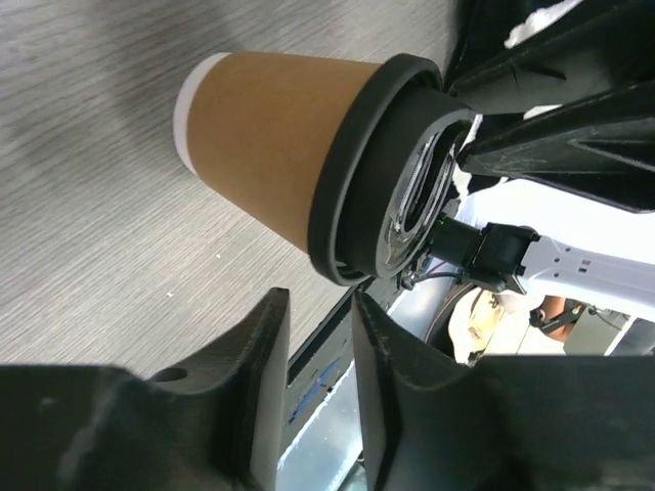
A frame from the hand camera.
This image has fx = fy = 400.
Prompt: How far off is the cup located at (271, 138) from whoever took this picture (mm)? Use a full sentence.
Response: The z-distance from the camera to the cup located at (271, 138) is 133 mm.

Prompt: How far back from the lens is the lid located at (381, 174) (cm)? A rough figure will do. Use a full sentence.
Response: Along the camera's viewing axis, the lid located at (381, 174) is 12 cm out.

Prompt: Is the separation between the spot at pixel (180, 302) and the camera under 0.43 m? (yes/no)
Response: yes

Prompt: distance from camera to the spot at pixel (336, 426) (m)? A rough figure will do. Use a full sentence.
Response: The range from the camera to the spot at pixel (336, 426) is 0.61 m.

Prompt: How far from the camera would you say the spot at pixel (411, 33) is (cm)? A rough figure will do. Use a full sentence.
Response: Measured from the camera, the spot at pixel (411, 33) is 31 cm away.

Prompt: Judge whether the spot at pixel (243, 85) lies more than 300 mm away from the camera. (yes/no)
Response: no

